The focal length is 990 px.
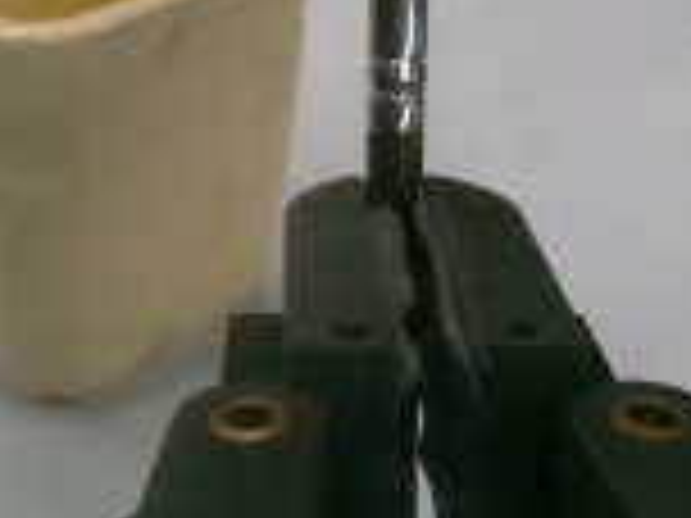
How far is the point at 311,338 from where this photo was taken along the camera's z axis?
0.259ft

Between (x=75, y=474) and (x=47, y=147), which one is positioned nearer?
(x=47, y=147)

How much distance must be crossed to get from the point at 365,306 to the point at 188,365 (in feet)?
0.573

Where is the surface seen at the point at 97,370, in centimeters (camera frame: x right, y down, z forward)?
(-5.7, 2.6, 22.7)

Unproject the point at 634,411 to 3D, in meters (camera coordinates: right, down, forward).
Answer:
(0.021, 0.011, 0.075)

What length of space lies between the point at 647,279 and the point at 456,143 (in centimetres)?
7.6

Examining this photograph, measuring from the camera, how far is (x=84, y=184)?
0.598 feet

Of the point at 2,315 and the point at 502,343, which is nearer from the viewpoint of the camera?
the point at 502,343

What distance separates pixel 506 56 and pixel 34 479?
0.768 ft

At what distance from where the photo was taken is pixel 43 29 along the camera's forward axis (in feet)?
0.519

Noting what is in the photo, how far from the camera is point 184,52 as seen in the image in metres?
0.180

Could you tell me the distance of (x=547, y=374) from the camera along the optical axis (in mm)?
78

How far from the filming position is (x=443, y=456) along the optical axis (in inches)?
3.40

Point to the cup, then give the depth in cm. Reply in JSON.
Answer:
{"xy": [65, 84], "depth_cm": 16.5}

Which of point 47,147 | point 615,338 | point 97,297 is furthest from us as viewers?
point 615,338

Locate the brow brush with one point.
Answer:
(393, 43)

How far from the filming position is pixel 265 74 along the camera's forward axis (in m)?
0.203

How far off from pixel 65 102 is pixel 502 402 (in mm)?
114

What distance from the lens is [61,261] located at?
194 millimetres
